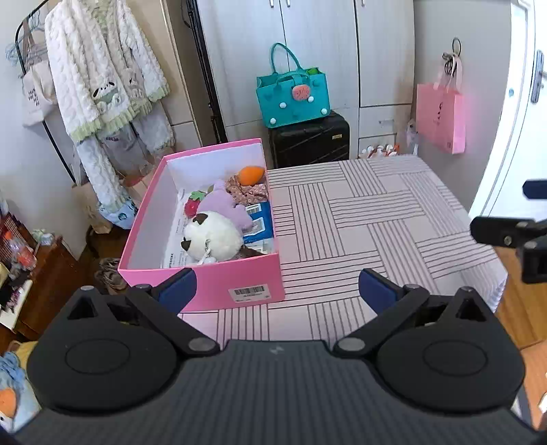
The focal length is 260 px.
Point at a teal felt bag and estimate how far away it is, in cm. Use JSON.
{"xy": [295, 96], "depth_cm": 96.4}
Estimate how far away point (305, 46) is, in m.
0.990
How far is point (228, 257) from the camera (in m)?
0.353
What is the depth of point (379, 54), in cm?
103.2
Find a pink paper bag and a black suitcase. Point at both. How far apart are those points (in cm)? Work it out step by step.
Pink paper bag: at (439, 105), depth ≈ 89.5 cm
Black suitcase: at (316, 141), depth ≈ 107.7 cm
Gap in the image plane ≈ 57.8 cm
Depth gap = 107.7 - 89.5 = 18.2 cm
Distance = sqrt(gap in the image plane^2 + depth gap^2) = sqrt(57.8^2 + 18.2^2) = 60.6 cm
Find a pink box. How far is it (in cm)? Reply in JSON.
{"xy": [190, 169], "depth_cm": 50.8}
